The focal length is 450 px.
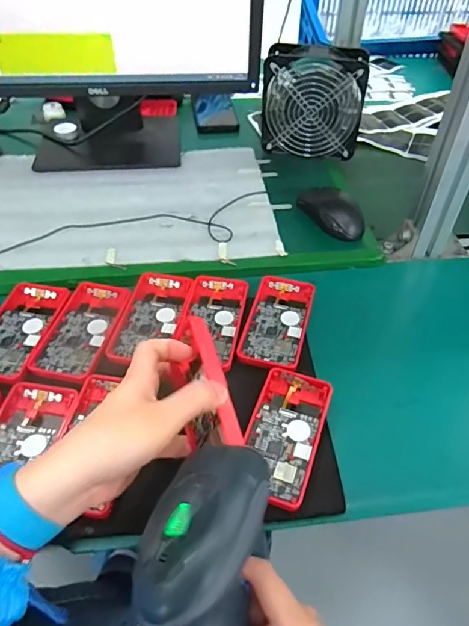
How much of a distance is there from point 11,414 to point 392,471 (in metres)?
0.380

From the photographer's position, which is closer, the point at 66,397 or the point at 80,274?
the point at 66,397

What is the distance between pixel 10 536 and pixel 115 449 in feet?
0.259

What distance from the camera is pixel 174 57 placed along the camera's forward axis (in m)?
0.657

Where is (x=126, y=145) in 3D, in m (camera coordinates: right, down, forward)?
(-0.180, -0.279, 0.770)

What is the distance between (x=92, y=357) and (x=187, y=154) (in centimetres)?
41.2

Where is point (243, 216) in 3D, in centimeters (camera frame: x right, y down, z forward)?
(1.2, -13.1, 61.7)

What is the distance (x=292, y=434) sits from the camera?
39.1 centimetres

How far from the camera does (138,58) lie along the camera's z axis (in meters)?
0.652

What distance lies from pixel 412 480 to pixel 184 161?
0.551 meters

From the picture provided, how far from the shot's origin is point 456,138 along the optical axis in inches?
18.39

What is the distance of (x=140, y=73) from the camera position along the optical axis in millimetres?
665

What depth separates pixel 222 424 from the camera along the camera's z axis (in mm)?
306

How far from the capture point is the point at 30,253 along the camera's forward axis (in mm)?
561

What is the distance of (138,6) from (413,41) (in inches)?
32.72

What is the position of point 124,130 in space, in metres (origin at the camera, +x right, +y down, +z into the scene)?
(-0.183, -0.306, 0.772)

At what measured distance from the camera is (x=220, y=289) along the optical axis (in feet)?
1.707

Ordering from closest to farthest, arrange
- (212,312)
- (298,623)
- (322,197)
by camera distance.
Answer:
(298,623)
(212,312)
(322,197)

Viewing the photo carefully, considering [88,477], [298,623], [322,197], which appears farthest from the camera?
[322,197]

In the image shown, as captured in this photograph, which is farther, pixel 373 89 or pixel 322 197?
pixel 373 89

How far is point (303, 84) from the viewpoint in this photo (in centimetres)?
67.3

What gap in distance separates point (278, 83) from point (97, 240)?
35.8cm
